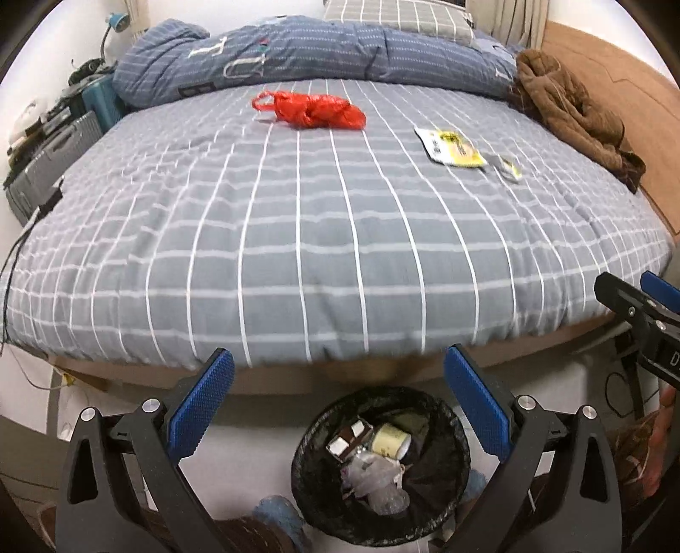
Which of point column 458, row 97 and point column 536, row 226 is at the greater distance from the camera?
=> point column 458, row 97
How far do you reckon point column 180, row 427 is from point column 126, row 380 in inches?
=> 19.6
Say the depth of point column 267, row 231. [inches]
=> 8.8
Guess how far point column 400, row 126 is from the lens. [inches]
=> 15.2
